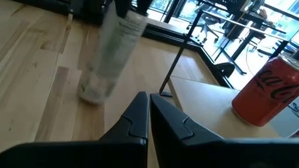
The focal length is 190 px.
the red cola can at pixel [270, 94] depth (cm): 29.9
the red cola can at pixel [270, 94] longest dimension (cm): 12.7
